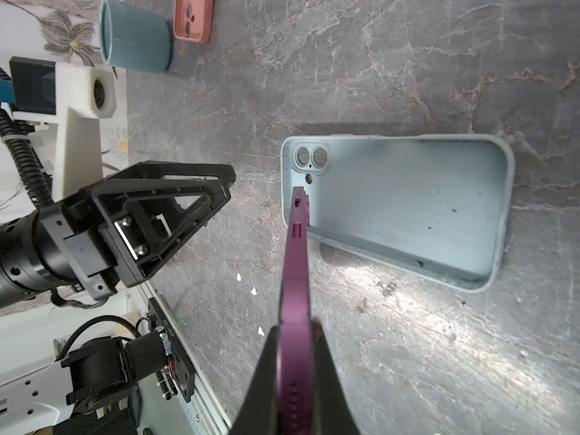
Question: Compared with the spot now at the image centre, does the blue-grey cup slip out of the picture earlier or later when the camera turns left?
Answer: later

Question: On which side should I place a label so it sits over the blue-grey cup, right or left?
Answer: left

